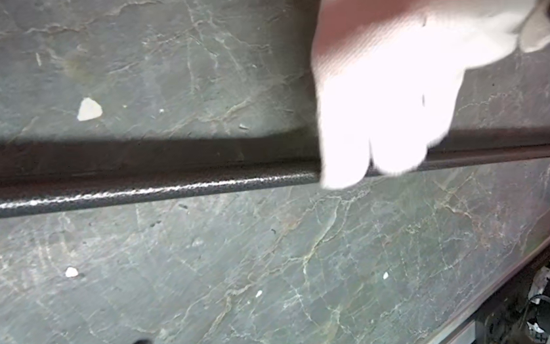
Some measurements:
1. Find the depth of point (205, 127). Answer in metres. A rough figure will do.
Roughly 0.21 metres from the viewpoint.
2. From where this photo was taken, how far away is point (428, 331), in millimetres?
The depth is 359 millimetres.
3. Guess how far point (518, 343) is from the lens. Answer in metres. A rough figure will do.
Somewhere near 0.09 metres.
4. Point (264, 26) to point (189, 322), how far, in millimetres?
It comes to 140 millimetres.
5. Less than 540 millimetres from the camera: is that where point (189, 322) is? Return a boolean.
true
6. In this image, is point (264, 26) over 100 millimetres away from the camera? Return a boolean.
true
